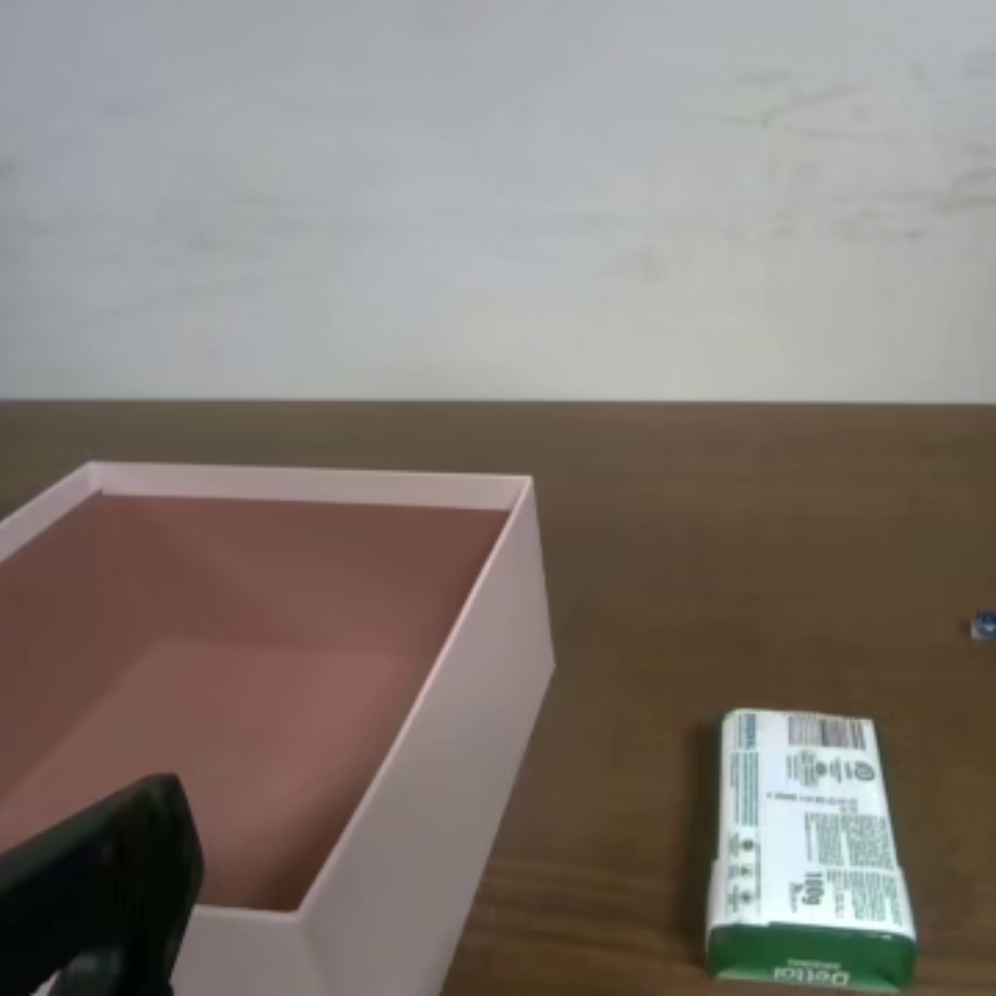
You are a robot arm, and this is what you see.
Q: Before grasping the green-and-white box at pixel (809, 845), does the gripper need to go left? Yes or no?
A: No.
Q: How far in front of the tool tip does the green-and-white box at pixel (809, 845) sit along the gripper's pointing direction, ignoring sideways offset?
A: Estimated 0.126 meters.
